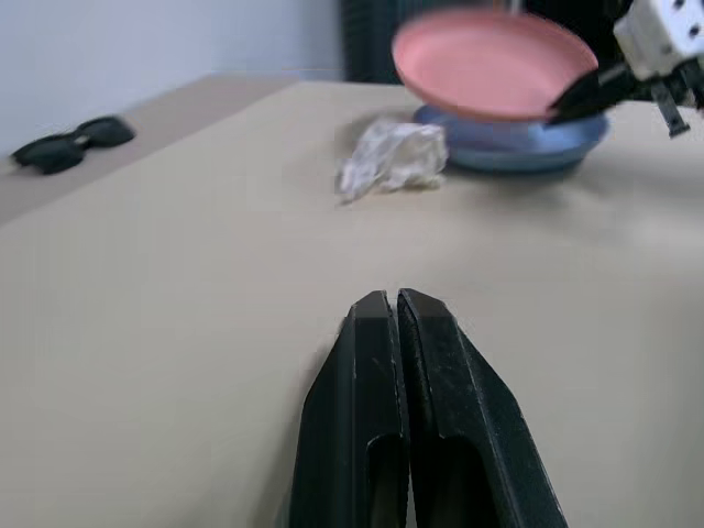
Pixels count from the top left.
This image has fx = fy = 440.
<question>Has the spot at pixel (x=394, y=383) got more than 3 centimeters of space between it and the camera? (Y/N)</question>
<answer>Y</answer>
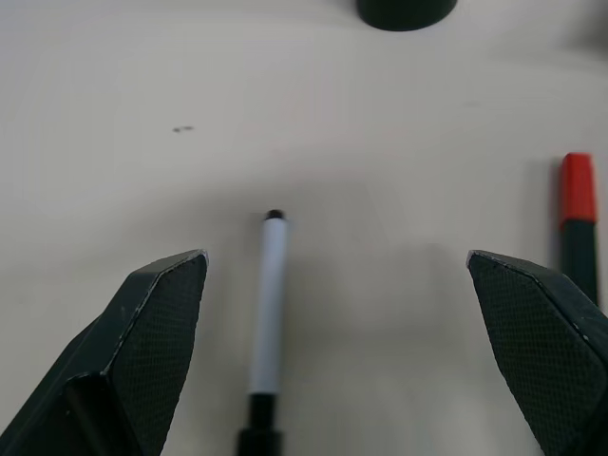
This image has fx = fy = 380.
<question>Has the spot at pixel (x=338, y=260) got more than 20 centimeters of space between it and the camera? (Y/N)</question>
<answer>N</answer>
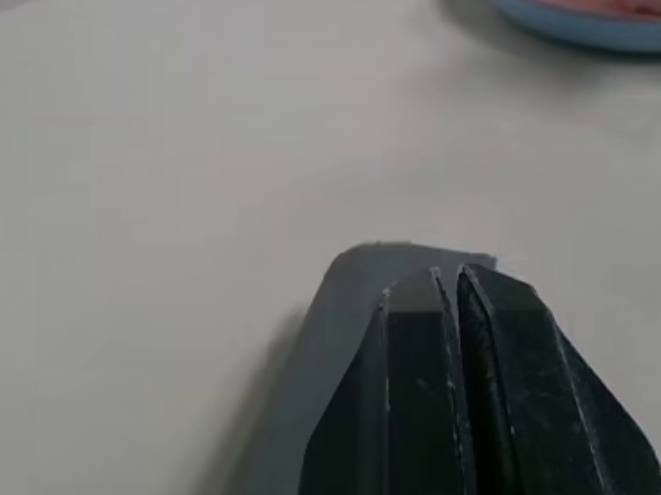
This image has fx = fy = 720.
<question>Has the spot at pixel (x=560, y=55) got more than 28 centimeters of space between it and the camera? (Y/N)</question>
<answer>Y</answer>
